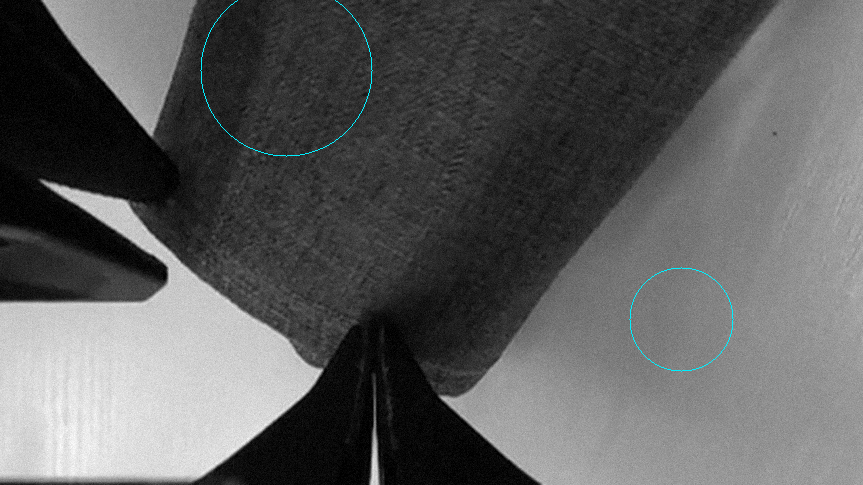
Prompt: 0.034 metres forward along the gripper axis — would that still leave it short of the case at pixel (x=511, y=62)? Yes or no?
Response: No.

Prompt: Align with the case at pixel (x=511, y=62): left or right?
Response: right

